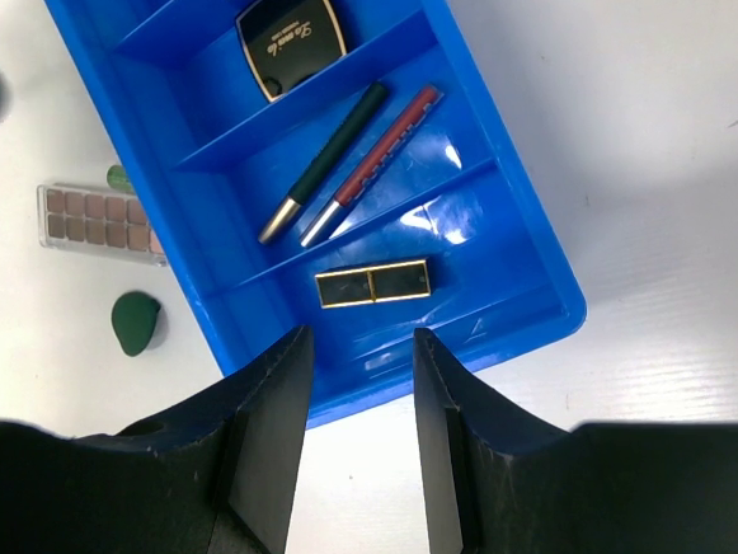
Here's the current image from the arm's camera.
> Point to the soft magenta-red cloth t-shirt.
This photo doesn't show any soft magenta-red cloth t-shirt.
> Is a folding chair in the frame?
Nope
> the depth at the surface at [657, 18]? Give it in centimeters. A rough figure will do.
Estimated at 26 cm.
> Are the camera and the blue tray at pixel [497, 245] less than 10 cm apart?
Nope
